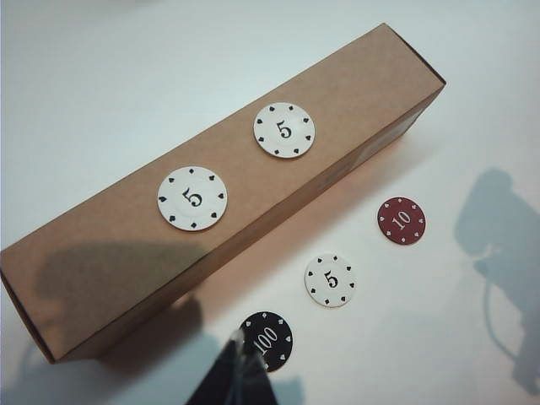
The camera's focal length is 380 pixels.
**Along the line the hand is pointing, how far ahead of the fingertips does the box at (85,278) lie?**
about 89 millimetres

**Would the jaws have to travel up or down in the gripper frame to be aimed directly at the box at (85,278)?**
down

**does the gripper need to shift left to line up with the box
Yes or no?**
yes

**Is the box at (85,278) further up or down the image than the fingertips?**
up

